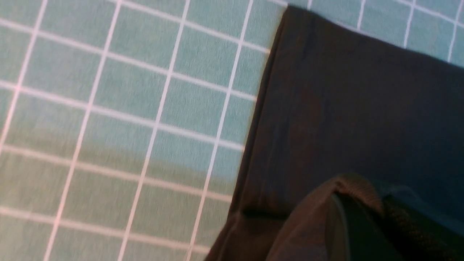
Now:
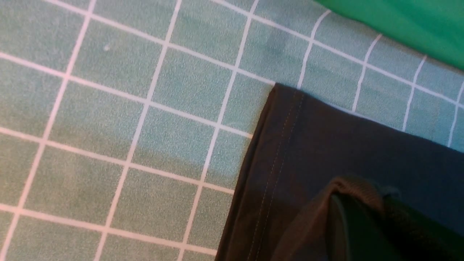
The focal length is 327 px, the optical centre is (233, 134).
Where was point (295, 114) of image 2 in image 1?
[306, 31]
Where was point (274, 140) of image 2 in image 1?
[288, 53]
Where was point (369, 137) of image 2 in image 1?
[373, 51]
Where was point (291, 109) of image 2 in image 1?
[302, 26]
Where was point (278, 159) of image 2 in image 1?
[292, 69]
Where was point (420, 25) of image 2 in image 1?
out of view
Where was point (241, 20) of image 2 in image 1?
out of view
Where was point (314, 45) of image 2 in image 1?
out of view
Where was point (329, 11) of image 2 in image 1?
out of view
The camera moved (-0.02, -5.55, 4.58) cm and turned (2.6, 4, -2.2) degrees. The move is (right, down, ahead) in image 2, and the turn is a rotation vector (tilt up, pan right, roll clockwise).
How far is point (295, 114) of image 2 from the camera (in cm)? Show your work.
In image 1: (306, 31)
Lens distortion: small
Corrected for the turn = (306, 31) rotated by (-2.6, -4, 2.2) degrees = (285, 51)
Disparity in y = 51 − 114 = -63 px
Pixels from centre = 51 − 134 = -83 px
Depth = (focal length × move down − pixels from centre × move ahead) / disparity = (327 × (-5.55) − (-83) × 4.58) / (-63) = (-1814.85 − (-380.14)) / (-63) = -1434.71 / (-63) = 22.8 cm
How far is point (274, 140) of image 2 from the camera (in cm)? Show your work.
In image 1: (288, 53)
Lens distortion: small
Corrected for the turn = (288, 53) rotated by (-2.6, -4, 2.2) degrees = (267, 71)
Disparity in y = 71 − 140 = -69 px
Pixels from centre = 71 − 134 = -63 px
Depth = (focal length × move down − pixels from centre × move ahead) / disparity = (327 × (-5.55) − (-63) × 4.58) / (-69) = (-1814.85 − (-288.54)) / (-69) = -1526.31 / (-69) = 22.1 cm
